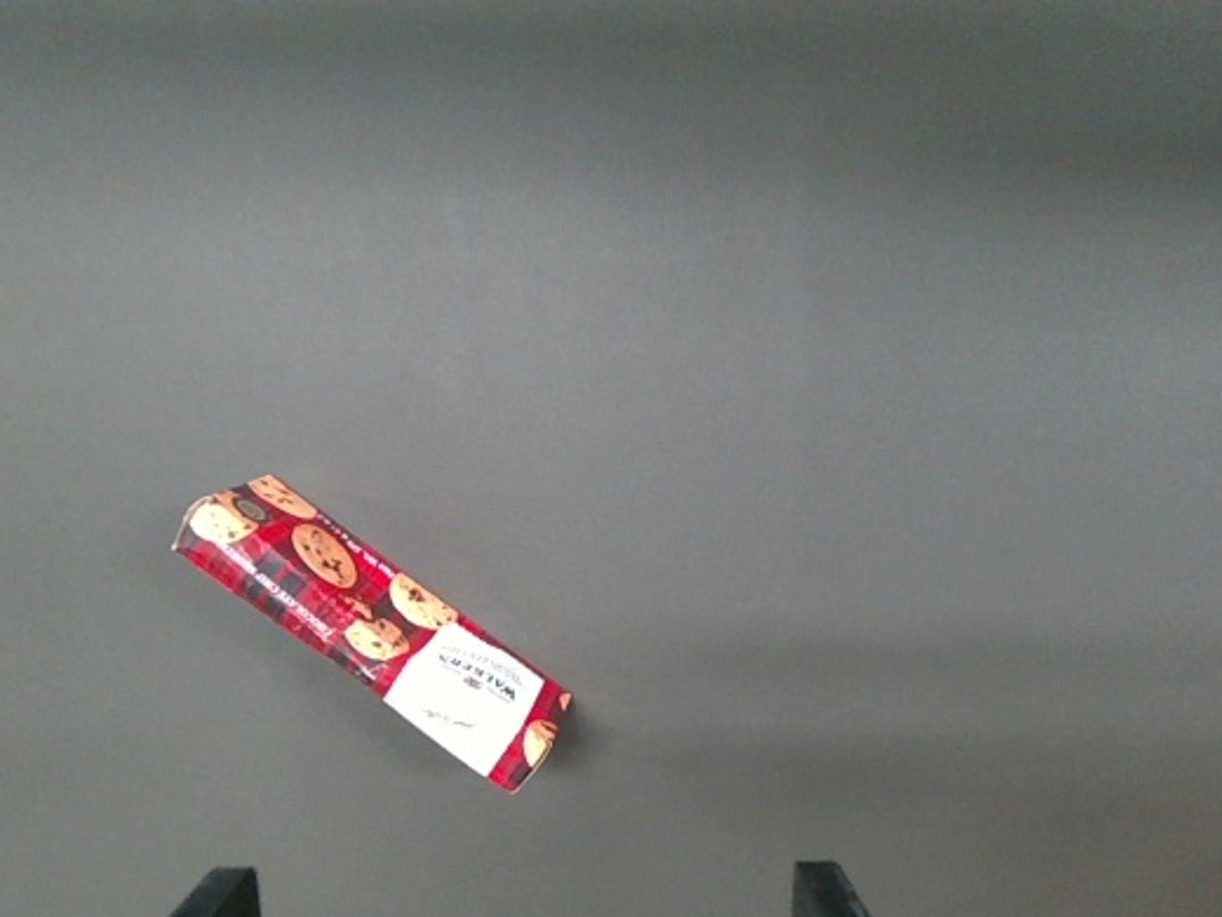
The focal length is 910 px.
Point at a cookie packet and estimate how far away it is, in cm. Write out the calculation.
Pixel: (259, 539)
Edges: (205, 498), (548, 750)
Size in the image = √((548 − 205)² + (750 − 498)²) = 426 px
Real size ≈ 23.3 cm
Depth = focal length × real size ÷ size in the image = 910 × 23.3 ÷ 426 = 49.8 cm
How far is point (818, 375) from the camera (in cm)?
53.7
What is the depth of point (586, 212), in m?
0.52
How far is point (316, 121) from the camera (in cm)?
51.4
